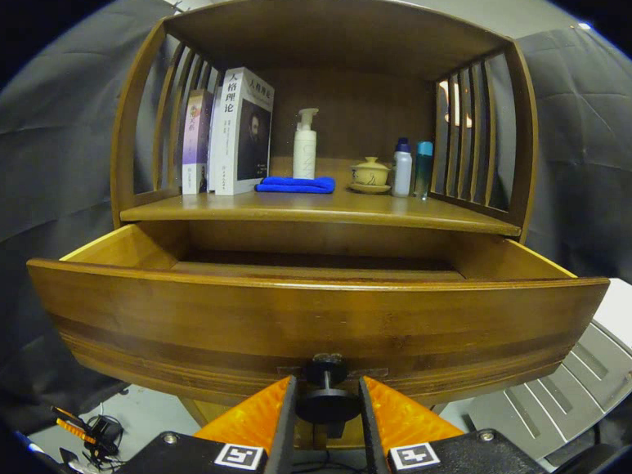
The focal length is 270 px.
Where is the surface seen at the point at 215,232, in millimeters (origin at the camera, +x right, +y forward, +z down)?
(-187, 476, -13)

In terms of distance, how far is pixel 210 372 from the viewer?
0.477 feet

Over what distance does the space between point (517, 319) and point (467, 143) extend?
43.2 cm

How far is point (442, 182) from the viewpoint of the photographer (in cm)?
56.3

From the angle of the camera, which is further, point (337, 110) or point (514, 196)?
point (337, 110)

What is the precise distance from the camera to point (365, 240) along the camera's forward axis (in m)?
0.48

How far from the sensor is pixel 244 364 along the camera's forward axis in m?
0.14

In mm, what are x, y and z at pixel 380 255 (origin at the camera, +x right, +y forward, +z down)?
(120, 486, 38)

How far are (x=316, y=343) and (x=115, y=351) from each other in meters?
0.16

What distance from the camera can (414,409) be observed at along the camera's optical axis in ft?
0.29

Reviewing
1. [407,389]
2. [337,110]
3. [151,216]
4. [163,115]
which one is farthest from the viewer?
[337,110]

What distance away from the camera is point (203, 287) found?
131 mm

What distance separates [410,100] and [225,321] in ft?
2.23

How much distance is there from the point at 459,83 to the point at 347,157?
0.34 meters

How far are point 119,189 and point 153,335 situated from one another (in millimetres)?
250

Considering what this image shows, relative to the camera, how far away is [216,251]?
484 mm

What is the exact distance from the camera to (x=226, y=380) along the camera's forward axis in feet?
0.48

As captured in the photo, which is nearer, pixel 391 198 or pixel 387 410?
pixel 387 410

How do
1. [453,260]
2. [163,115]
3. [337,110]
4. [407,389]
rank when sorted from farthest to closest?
[337,110] > [453,260] > [163,115] > [407,389]

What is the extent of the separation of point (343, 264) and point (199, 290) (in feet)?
1.09

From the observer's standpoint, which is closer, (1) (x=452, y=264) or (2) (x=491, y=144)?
(2) (x=491, y=144)

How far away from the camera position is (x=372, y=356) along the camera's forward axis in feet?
0.45

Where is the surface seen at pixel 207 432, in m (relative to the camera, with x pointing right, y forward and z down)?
(-0.044, 0.070, 0.085)
